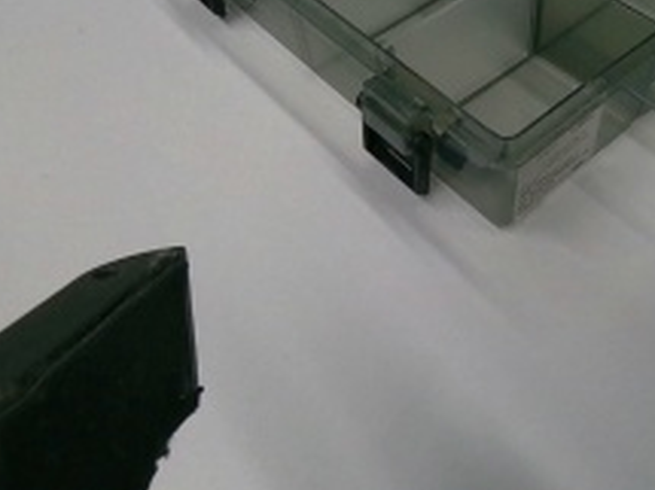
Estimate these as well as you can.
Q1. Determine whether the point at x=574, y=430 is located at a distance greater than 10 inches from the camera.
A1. no

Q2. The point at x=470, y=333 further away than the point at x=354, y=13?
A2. no

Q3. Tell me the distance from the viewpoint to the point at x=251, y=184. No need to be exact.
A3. about 9 inches

